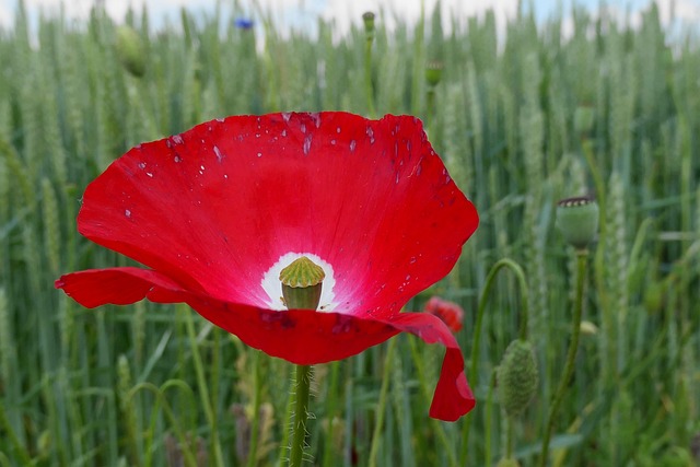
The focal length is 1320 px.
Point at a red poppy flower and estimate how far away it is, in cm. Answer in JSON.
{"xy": [279, 220], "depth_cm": 29.3}
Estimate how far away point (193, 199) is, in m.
0.282
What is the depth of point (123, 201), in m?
0.267
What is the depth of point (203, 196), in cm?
28.3
